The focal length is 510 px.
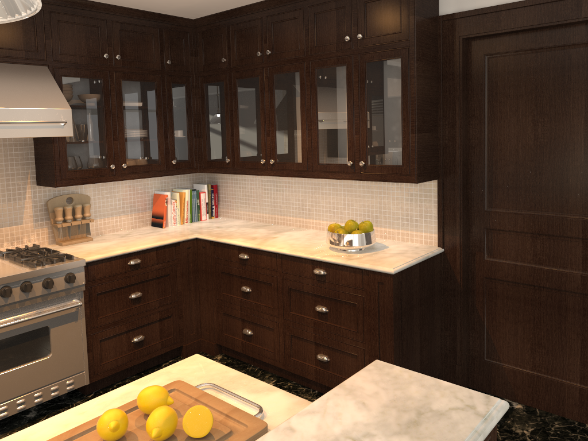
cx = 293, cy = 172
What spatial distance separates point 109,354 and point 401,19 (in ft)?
9.20

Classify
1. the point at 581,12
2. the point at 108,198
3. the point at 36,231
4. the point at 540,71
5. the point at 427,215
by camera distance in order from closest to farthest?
the point at 581,12 → the point at 540,71 → the point at 427,215 → the point at 36,231 → the point at 108,198

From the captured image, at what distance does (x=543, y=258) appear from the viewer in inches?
114

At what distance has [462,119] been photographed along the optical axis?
10.0 feet

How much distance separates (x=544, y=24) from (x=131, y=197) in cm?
315

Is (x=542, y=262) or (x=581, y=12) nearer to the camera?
(x=581, y=12)

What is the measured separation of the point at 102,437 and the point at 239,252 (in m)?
2.35

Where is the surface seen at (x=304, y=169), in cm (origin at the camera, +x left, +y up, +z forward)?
(-7, 2, 350)

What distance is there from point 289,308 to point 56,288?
1.42m

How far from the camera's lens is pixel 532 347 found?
2973 mm

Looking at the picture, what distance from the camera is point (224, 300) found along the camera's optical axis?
3.70 metres

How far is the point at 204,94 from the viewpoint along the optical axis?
413 cm

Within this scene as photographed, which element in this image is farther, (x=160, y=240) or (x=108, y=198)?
(x=108, y=198)

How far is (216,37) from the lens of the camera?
3987mm

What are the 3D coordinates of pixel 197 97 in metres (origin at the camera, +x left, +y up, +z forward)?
(0.79, 0.62, 4.19)

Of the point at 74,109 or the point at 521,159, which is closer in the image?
the point at 521,159

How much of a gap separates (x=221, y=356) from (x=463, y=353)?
174 centimetres

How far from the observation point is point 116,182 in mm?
3988

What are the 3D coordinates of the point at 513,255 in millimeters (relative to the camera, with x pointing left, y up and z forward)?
(-1301, -493, 3002)

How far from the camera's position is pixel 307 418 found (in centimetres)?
101

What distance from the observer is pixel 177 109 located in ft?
13.3

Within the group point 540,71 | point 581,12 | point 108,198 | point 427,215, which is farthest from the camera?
point 108,198

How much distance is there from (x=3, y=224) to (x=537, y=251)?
337 cm
